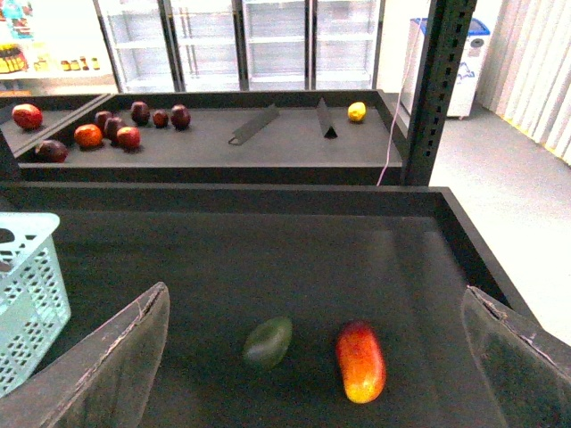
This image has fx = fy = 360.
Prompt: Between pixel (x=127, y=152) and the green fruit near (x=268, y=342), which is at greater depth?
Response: Pixel (x=127, y=152) lies farther out.

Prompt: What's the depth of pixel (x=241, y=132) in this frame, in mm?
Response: I'd estimate 1241 millimeters.

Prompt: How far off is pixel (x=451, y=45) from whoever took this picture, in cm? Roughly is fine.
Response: Depth: 66 centimeters.

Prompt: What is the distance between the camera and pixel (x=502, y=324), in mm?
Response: Approximately 83 millimeters.

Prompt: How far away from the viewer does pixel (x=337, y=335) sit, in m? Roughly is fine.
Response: About 0.55 meters from the camera.

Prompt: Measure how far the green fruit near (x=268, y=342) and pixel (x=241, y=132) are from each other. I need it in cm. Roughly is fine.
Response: Estimated: 89 centimeters.

